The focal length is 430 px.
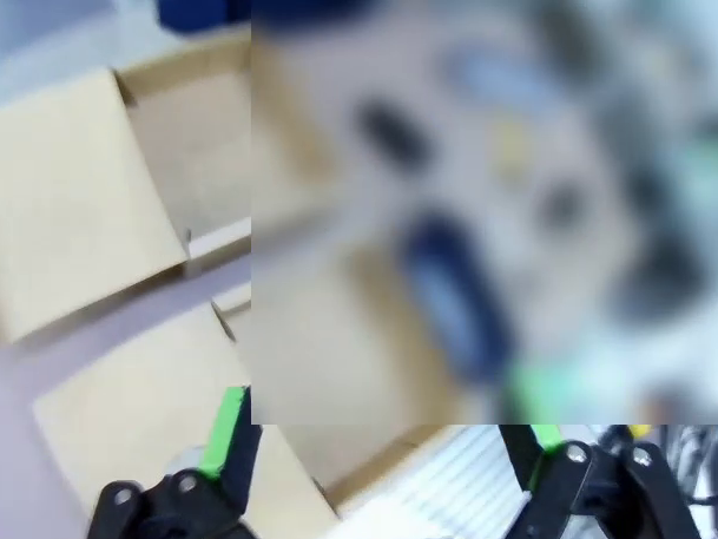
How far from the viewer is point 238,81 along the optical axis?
51.6 centimetres

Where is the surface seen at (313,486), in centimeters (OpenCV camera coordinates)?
(-4.1, 19.7, 35.4)

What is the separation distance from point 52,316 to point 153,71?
0.296m

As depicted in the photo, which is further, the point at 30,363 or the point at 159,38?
the point at 159,38

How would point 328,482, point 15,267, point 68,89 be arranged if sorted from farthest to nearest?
point 328,482, point 68,89, point 15,267

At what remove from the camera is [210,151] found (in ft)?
1.579

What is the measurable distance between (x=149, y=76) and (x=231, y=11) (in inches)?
7.03

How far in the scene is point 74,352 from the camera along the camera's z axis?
369 millimetres

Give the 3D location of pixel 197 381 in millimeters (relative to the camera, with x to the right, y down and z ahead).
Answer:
(-138, 96, 341)

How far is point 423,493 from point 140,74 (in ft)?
2.389

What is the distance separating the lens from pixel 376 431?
481mm

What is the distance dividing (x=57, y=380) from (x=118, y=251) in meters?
0.167

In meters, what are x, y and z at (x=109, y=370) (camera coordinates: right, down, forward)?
(-0.213, 0.085, 0.315)

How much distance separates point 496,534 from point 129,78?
36.37 inches

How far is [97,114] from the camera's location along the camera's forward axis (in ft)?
1.141

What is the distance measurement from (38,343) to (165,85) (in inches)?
13.20

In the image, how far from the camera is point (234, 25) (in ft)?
1.728

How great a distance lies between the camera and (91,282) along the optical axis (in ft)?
1.009

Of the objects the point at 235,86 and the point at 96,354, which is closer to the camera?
the point at 96,354

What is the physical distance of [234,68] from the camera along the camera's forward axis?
501 millimetres

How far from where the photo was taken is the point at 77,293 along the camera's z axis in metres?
0.299

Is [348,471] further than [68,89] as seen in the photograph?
Yes

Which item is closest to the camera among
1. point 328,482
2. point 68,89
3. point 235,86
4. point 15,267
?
point 15,267
